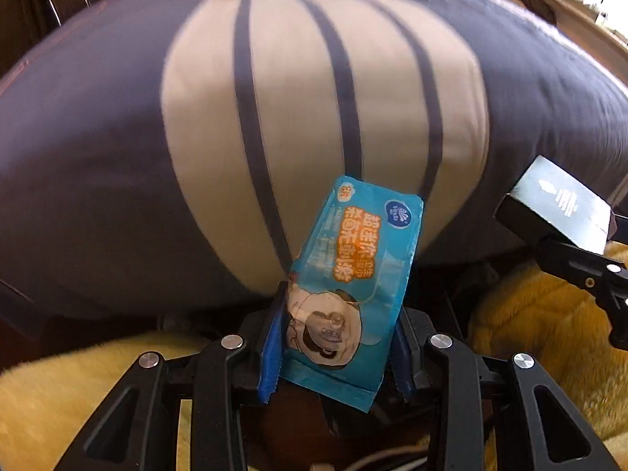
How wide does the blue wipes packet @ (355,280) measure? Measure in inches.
1.5 inches
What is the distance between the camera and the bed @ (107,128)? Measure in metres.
0.114 metres
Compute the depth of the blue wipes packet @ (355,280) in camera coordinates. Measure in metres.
0.096 metres
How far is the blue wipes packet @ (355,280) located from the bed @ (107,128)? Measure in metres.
0.154 metres
